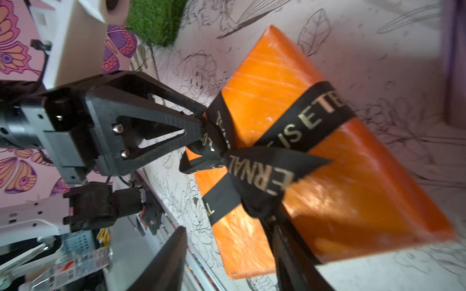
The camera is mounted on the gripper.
Q1. Measured only along the gripper's pointing direction, how far away from the fingertips is the black lettered ribbon in meters?
A1. Around 0.011m.

Q2. Looking at this wrist-camera photo, should the end effector go up or down to be pointed right at the black lettered ribbon?
A2. Up.

Q3. Where does the black lettered ribbon sit, left or right, with respect to the gripper?
A3. Right.

Q4. What planar move lines the claw up with the orange box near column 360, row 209, no forward motion in meters?
A4. 0.060m right and 0.029m up.

